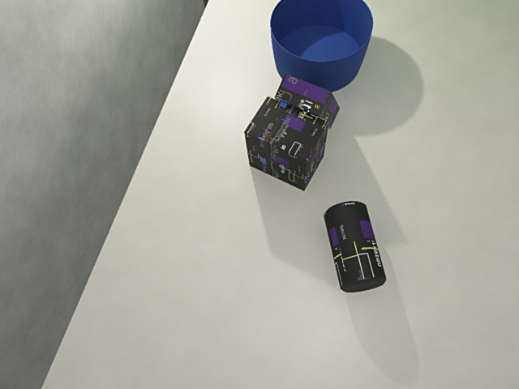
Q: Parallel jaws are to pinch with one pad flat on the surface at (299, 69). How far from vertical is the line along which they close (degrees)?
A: 87°
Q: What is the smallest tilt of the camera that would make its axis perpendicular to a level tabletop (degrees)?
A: 25°
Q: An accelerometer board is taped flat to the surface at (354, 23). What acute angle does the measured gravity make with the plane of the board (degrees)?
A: 5°
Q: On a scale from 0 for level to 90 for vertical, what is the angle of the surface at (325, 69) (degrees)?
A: 88°
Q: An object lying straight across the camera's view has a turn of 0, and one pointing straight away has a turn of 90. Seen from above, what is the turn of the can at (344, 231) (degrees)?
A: 81°
